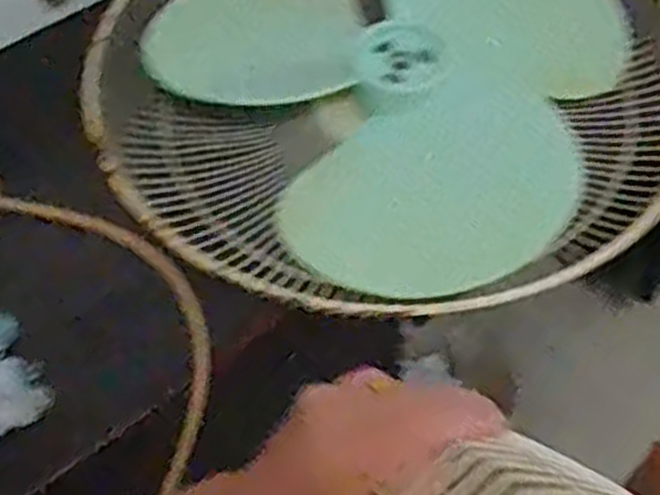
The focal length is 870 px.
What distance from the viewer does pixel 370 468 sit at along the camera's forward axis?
1.087ft

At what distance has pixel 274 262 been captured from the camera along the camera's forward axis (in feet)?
1.940

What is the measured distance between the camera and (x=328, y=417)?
0.341 meters

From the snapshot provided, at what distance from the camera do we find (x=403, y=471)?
13.08 inches

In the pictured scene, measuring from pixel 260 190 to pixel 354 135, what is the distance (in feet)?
0.281

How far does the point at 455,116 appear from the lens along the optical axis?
25.27 inches

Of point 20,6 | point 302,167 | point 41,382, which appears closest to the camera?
point 41,382

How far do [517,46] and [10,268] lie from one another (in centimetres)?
40.1

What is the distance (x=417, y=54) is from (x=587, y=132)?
14.2 centimetres

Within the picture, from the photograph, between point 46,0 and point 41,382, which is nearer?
point 41,382

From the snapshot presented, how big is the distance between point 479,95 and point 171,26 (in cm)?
24.7

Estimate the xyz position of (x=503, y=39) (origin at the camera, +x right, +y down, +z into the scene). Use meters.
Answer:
(0.134, -0.160, 0.666)

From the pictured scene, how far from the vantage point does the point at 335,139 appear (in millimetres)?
644

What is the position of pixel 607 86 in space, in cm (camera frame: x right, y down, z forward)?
(21.5, -12.5, 66.8)

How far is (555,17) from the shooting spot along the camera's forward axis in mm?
674

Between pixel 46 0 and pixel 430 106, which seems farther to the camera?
pixel 46 0

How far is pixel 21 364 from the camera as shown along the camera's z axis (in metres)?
0.544

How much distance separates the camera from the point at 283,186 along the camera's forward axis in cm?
62.3

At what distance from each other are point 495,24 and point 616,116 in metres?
0.117

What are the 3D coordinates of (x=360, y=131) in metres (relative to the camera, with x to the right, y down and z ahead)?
(0.023, -0.086, 0.646)

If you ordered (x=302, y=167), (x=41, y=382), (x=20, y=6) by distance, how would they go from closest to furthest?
(x=41, y=382) → (x=302, y=167) → (x=20, y=6)

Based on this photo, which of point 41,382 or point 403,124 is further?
point 403,124

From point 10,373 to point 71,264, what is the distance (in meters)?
0.093
